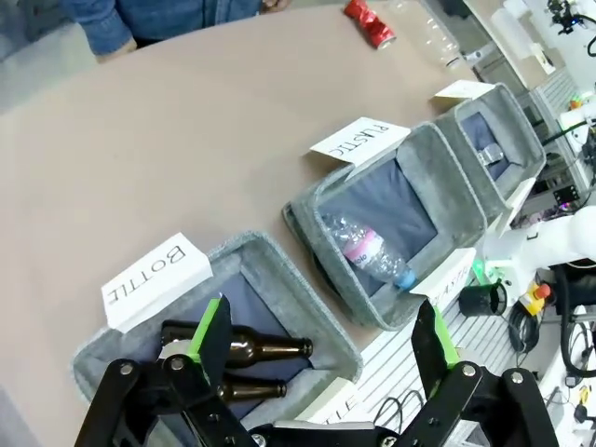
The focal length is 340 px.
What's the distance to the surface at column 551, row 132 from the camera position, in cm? 129.5
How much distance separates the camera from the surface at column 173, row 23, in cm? 54.1
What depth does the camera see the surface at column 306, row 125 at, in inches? 21.3
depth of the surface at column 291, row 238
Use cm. 49.2
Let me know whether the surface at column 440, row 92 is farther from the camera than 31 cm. yes
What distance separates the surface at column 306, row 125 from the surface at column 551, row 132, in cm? 148.4
